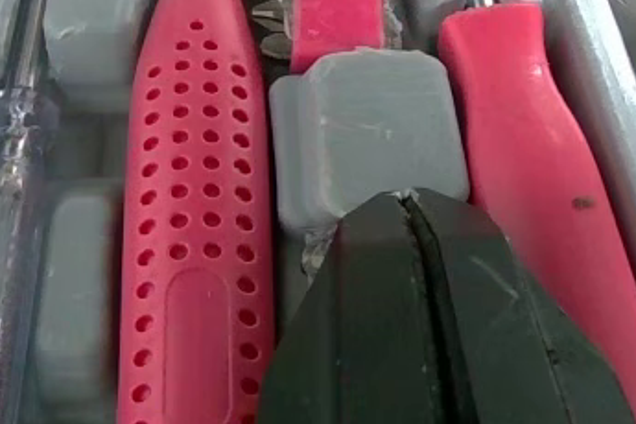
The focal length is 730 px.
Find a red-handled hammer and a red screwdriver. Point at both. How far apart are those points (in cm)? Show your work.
Red-handled hammer: pixel (198, 181), depth ≈ 10.4 cm
Red screwdriver: pixel (539, 181), depth ≈ 10.7 cm
Gap across the image ≈ 5.0 cm
Depth gap = 10.7 − 10.4 = 0.3 cm
Straight-line distance = √(gap across the image² + depth gap²) = √(5.0² + 0.3²) = 5.0 cm
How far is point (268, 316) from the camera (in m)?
0.097
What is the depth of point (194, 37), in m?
0.117
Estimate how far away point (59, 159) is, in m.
0.117
